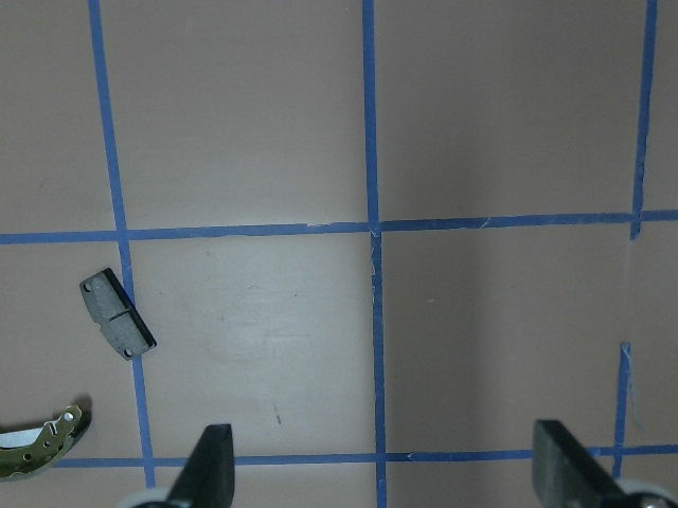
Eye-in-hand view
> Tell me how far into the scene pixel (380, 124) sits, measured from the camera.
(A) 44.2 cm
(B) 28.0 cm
A
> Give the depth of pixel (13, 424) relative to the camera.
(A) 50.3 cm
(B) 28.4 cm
A
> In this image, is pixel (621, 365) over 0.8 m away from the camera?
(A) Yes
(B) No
B
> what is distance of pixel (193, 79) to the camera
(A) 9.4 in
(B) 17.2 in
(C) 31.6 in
B
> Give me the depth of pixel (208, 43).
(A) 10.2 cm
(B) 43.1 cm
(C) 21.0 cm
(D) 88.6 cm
B
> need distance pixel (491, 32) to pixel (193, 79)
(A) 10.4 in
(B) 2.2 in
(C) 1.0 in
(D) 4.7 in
A
